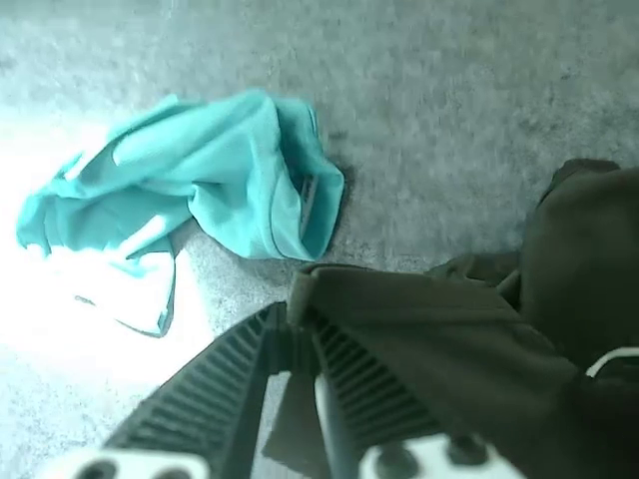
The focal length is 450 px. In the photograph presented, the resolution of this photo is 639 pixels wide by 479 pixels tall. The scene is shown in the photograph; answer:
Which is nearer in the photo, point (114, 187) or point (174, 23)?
point (114, 187)

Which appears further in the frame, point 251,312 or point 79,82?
point 79,82

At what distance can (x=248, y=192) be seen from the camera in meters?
0.267

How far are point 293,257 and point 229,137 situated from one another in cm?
7.7

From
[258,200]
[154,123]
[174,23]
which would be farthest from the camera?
[174,23]

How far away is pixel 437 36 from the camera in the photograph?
308 millimetres

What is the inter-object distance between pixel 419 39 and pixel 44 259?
296mm

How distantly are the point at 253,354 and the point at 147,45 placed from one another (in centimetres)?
34.1

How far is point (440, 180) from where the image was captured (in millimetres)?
279

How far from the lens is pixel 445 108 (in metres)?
0.292

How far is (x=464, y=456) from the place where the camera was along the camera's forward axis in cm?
7.5

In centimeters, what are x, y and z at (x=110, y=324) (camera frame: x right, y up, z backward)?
(-13.9, -5.6, -30.2)

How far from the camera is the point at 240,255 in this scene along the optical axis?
0.273 metres

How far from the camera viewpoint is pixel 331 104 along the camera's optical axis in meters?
0.312

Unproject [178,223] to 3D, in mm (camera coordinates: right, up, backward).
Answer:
(-93, 11, -301)

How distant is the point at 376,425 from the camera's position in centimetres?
8.6

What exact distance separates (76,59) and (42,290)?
0.651 feet
